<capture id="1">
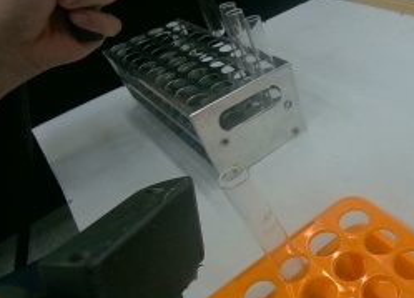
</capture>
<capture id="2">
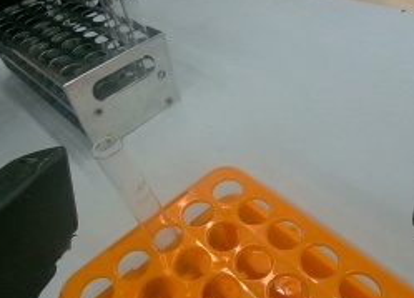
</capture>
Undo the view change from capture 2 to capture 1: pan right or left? right
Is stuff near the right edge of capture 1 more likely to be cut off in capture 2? no
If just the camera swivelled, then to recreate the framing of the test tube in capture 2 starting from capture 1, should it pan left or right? right
